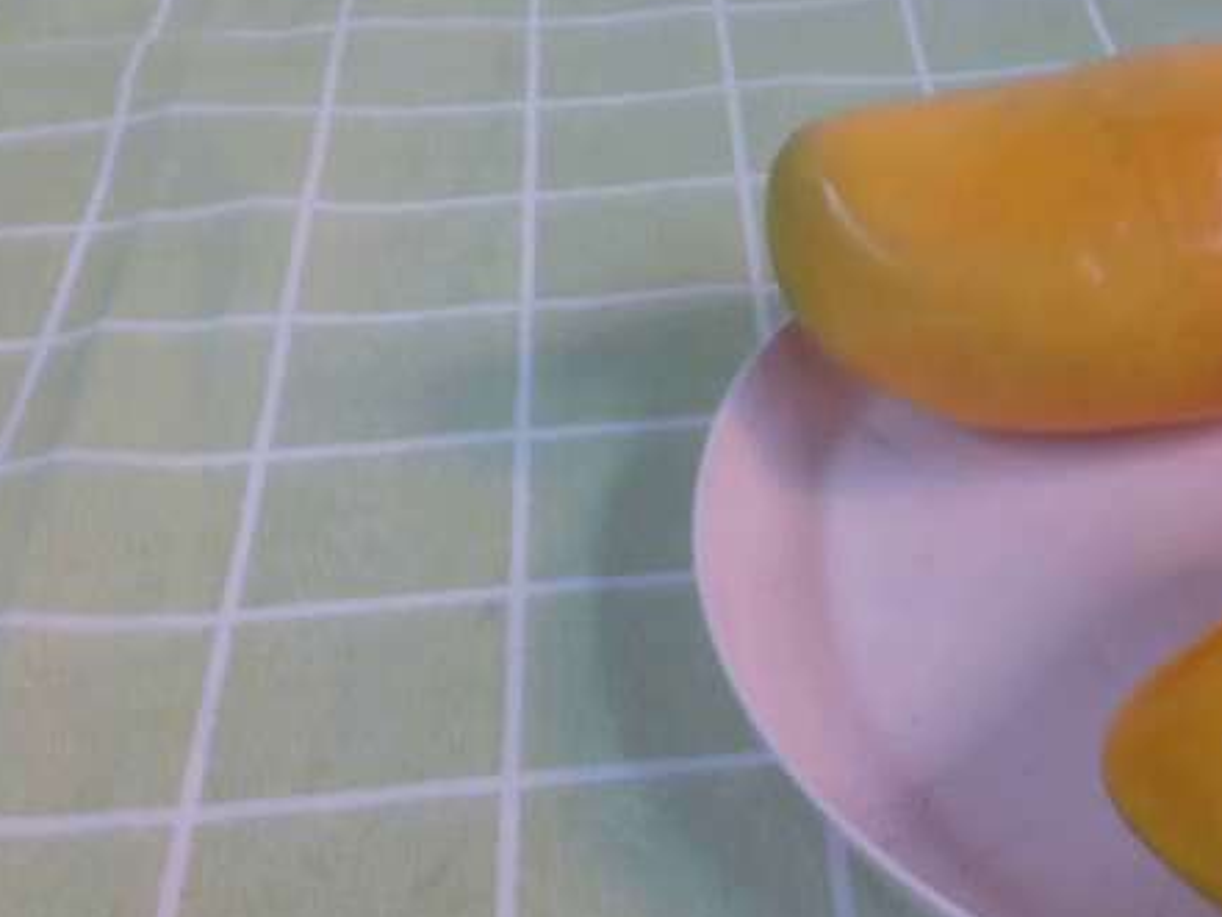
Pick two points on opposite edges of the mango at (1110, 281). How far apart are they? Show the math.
Real span ≈ 6.2 cm
Opposite edges: (1075, 67), (1134, 425)
Apparent span = √((1134 - 1075)² + (425 - 67)²) = 363 px
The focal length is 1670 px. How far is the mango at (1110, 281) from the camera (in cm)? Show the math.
Distance = focal length · real span / apparent span = 1670 · 6.2 / 363 = 28.5 cm
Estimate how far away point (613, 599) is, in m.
0.283
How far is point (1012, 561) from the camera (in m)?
0.285
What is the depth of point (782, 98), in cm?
40.2
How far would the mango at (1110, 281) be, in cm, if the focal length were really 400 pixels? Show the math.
Distance = focal length · real span / apparent span = 400 · 6.2 / 363 = 6.8 cm
